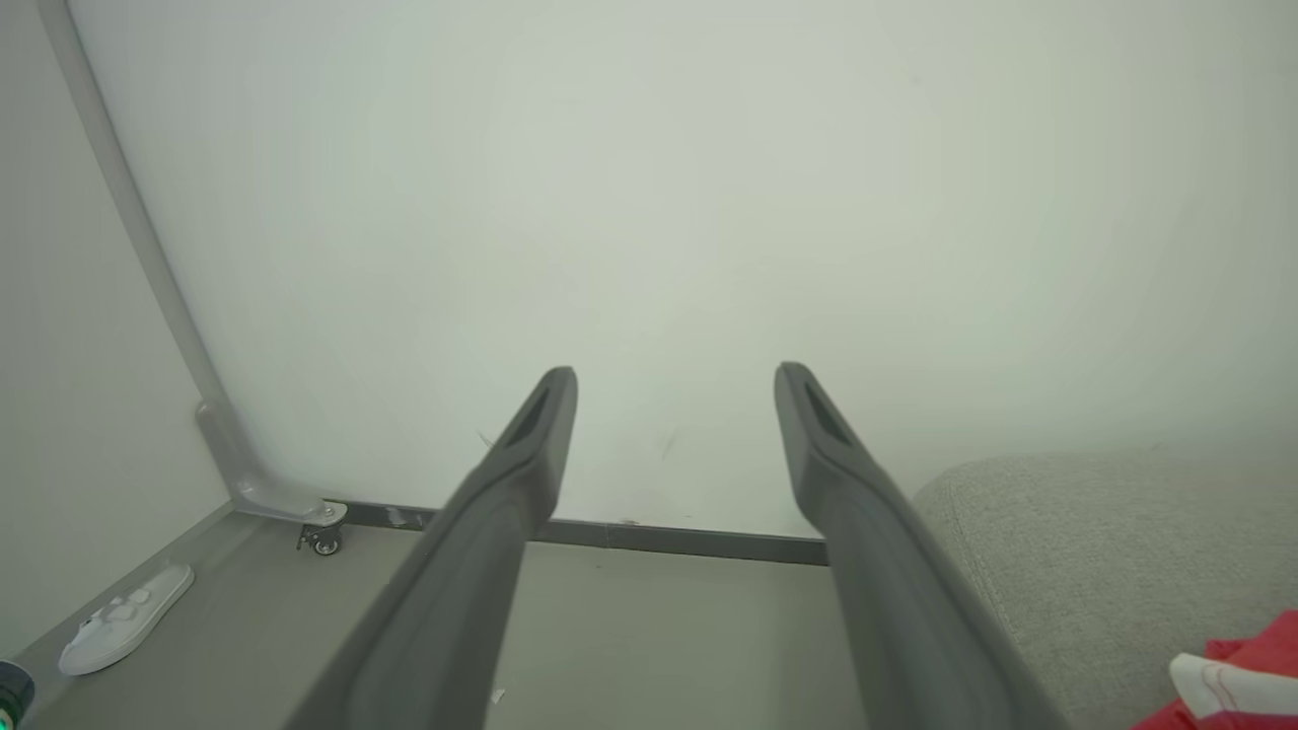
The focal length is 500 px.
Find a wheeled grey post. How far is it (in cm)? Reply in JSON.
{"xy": [254, 498], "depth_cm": 76.9}
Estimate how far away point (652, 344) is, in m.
0.594
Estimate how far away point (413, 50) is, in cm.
49.6
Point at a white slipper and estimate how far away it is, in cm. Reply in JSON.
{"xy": [123, 619], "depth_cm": 63.5}
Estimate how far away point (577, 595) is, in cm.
67.9
